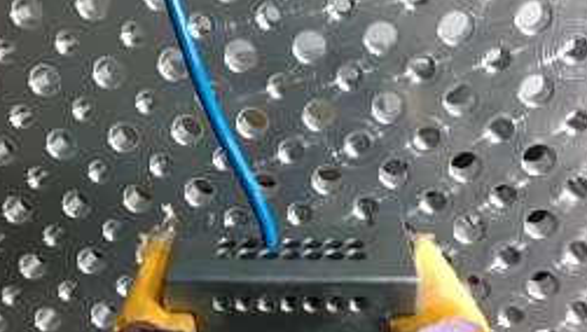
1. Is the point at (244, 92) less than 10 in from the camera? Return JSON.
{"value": true}
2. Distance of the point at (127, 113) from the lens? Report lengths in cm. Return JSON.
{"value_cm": 21.0}
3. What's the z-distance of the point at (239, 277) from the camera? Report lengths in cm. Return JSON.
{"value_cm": 11.4}
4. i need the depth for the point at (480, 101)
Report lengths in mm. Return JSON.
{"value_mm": 199}
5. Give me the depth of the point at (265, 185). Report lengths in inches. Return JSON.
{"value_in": 8.5}
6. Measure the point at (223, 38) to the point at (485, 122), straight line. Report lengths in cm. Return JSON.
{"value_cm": 7.8}
